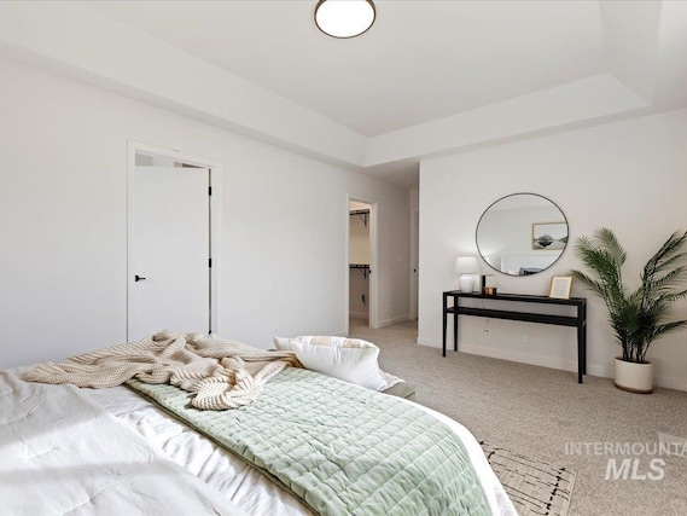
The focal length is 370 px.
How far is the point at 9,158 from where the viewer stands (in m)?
2.37

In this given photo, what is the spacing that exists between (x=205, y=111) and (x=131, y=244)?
4.41 feet

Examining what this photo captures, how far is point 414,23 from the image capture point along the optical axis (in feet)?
8.85

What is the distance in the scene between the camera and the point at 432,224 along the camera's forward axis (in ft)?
15.8

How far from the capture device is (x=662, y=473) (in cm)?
201

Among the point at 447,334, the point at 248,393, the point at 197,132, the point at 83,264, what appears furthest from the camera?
the point at 447,334

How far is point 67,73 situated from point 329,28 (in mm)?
1900

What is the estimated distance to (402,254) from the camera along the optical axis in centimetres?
649

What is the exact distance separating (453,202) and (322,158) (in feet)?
5.68

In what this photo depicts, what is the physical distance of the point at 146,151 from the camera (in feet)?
10.3

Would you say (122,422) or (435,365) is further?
(435,365)

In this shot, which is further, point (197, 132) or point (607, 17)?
point (197, 132)

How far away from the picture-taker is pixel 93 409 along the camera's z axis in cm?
119

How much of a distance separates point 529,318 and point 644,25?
2.49 metres

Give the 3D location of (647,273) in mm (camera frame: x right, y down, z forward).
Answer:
(2661, 137, 3350)

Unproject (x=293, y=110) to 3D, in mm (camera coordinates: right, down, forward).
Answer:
(-555, -1636, 4061)

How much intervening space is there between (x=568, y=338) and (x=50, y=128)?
4936 millimetres

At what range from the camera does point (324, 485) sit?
34.2 inches

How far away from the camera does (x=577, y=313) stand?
3.61 m

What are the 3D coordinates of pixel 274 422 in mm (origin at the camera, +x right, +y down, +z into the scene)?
(-219, 519, 1152)

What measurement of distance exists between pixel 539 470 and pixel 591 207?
2.82 metres

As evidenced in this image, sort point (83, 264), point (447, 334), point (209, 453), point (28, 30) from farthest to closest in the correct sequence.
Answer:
point (447, 334) > point (83, 264) > point (28, 30) > point (209, 453)
